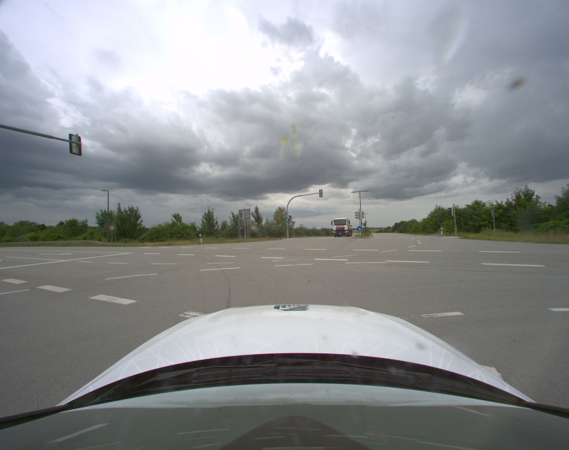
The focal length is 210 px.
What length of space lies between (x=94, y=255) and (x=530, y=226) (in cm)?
4018

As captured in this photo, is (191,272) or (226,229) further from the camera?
(226,229)

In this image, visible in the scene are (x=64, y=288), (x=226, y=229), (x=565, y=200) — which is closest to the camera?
(x=64, y=288)

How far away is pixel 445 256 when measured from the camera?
9.06 metres

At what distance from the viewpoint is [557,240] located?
1321 cm

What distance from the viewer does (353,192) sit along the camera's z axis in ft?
106

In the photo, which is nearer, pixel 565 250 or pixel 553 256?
pixel 553 256

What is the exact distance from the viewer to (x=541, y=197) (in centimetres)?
2318

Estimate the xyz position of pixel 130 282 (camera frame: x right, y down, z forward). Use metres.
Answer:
(-4.72, 1.73, 6.37)

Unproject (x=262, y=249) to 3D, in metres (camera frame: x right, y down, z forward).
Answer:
(-1.84, 1.76, 15.02)

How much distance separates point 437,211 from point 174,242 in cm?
4081

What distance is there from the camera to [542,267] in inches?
246

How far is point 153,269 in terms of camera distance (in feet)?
27.4

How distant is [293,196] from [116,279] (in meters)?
25.0

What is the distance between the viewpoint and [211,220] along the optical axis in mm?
34048

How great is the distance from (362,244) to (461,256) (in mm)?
7410

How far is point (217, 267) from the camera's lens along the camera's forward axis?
328 inches

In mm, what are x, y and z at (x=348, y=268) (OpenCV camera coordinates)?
(2052, 1513, 7249)

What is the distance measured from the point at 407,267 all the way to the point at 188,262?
356 inches

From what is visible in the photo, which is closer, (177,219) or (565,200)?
(565,200)

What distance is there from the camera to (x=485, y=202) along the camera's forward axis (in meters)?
28.1

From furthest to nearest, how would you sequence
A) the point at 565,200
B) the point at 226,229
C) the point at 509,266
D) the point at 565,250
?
the point at 226,229
the point at 565,200
the point at 565,250
the point at 509,266

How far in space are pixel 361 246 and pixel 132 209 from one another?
116ft
